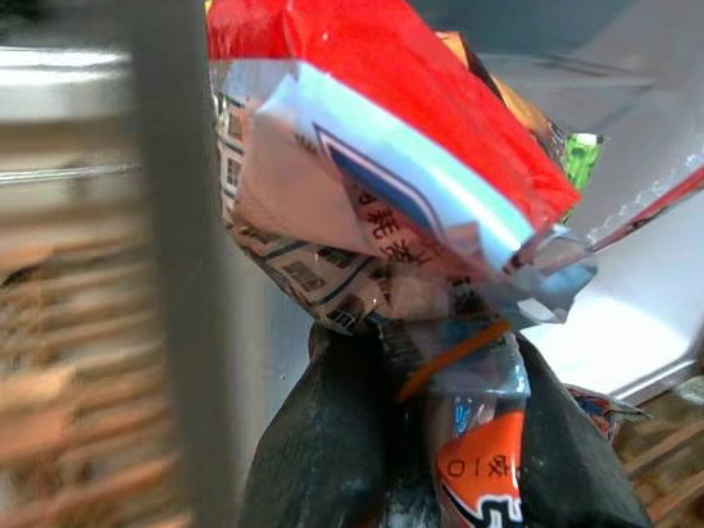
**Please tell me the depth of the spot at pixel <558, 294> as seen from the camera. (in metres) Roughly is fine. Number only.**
0.06

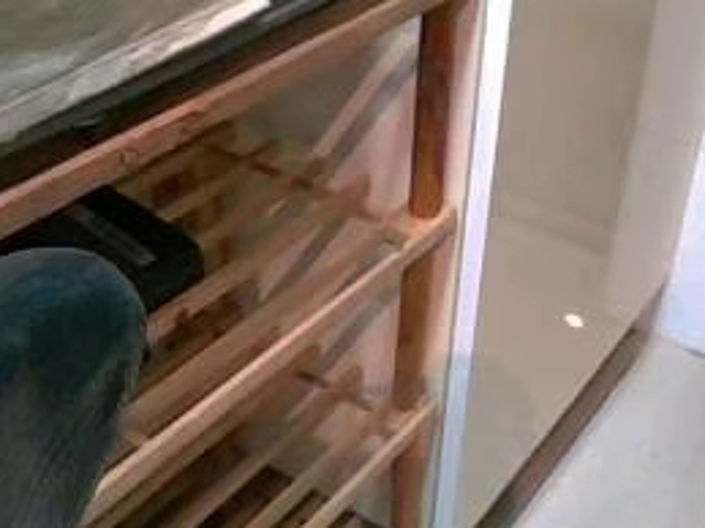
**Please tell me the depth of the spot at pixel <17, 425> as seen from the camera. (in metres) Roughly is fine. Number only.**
0.08

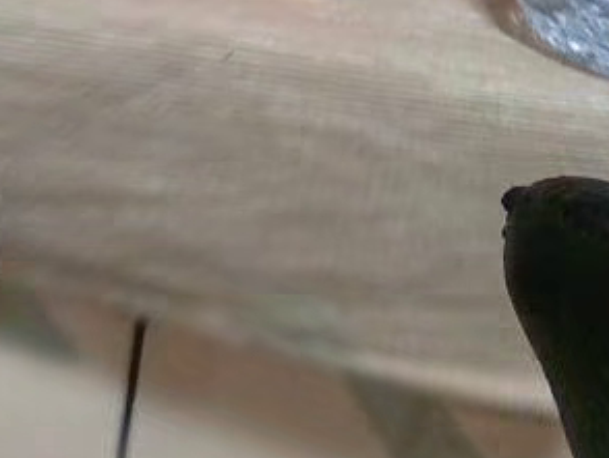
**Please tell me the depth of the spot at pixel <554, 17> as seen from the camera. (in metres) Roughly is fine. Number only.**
0.18

